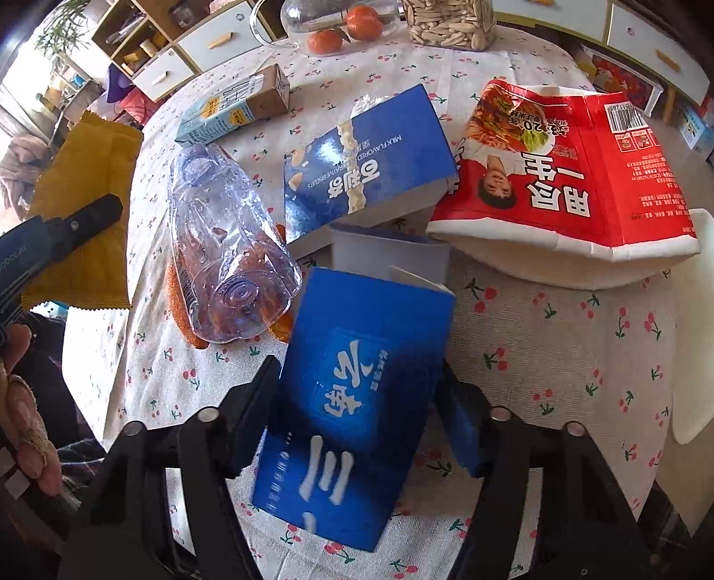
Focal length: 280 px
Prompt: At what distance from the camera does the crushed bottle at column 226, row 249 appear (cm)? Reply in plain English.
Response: The range from the camera to the crushed bottle at column 226, row 249 is 11.3 cm.

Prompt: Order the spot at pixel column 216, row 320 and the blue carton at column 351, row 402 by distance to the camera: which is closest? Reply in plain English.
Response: For the spot at pixel column 216, row 320 versus the blue carton at column 351, row 402, closer to the camera is the blue carton at column 351, row 402.

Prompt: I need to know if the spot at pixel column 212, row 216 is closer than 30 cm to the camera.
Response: yes

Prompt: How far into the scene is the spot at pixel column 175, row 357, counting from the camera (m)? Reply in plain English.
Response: The depth of the spot at pixel column 175, row 357 is 0.169 m.

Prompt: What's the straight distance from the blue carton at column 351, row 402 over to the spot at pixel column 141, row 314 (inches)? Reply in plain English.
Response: Taking depth into account, the blue carton at column 351, row 402 and the spot at pixel column 141, row 314 are 8.5 in apart.

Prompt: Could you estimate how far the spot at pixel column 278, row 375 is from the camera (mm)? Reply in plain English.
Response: The estimated depth of the spot at pixel column 278, row 375 from the camera is 101 mm.

